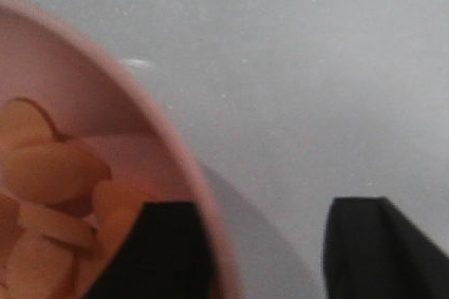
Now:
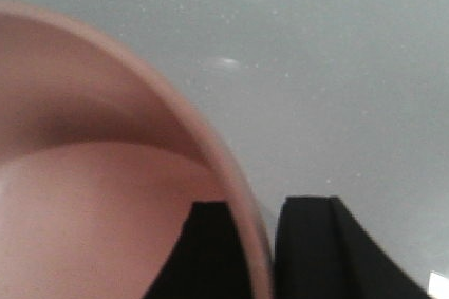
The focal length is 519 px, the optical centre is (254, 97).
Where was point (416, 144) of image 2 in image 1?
[289, 2]
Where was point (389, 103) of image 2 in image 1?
out of view
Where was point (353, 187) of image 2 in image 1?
[237, 66]
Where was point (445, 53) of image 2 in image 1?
out of view
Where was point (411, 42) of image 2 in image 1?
out of view
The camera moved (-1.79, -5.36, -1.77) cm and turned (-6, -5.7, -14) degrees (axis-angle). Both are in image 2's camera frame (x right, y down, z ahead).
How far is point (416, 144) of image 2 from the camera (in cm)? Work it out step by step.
In image 1: (289, 2)
Lens distortion: small
Corrected for the turn = (289, 2) rotated by (6, 5.7, 14) degrees = (372, -38)
Disparity in y = -38 - 144 = -182 px
Pixels from centre = -38 - 97 = -135 px
Depth = (focal length * move down - pixels from centre * move ahead) / disparity = (519 * (-5.36) - (-135) * (-1.77)) / (-182) = (-2781.84 - 238.95) / (-182) = -3020.79 / (-182) = 16.6 cm
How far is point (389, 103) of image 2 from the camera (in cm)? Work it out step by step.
In image 1: out of view, so can't triangulate
Estimated depth ≈ 16.8 cm
